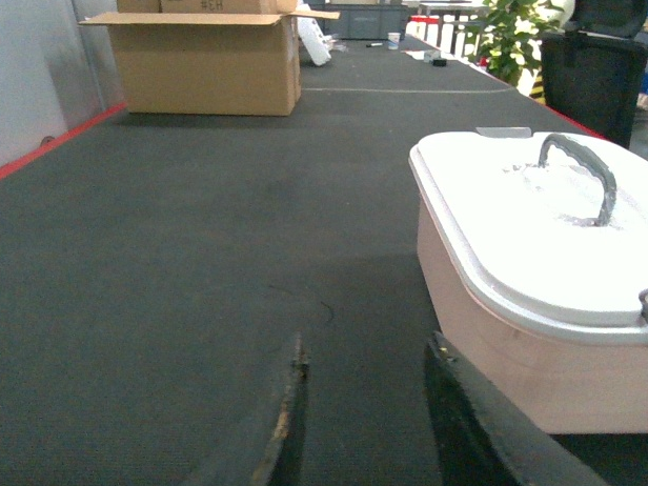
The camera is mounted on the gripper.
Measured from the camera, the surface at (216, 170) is 82.7 cm away.
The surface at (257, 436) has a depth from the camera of 6.8 cm.
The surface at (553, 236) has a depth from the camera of 29.9 cm.
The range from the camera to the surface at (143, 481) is 31.3 cm.
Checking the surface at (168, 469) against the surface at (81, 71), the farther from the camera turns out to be the surface at (81, 71).
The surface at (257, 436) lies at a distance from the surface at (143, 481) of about 31.3 cm.
